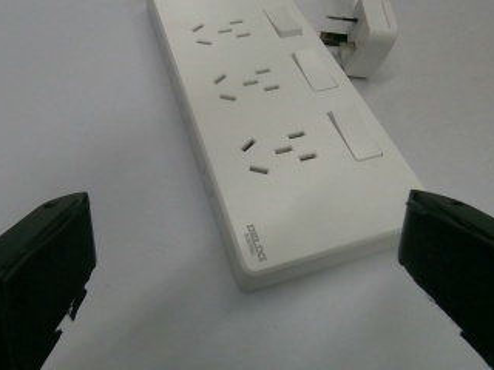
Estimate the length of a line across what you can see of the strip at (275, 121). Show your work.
Actual span ≈ 8.7 cm
Edge pixels: (195, 147), (358, 95)
Span in the image = √((358 − 195)² + (147 − 95)²) = 171 px
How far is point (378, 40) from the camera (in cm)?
18.3
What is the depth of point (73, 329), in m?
0.136
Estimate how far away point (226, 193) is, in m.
0.140
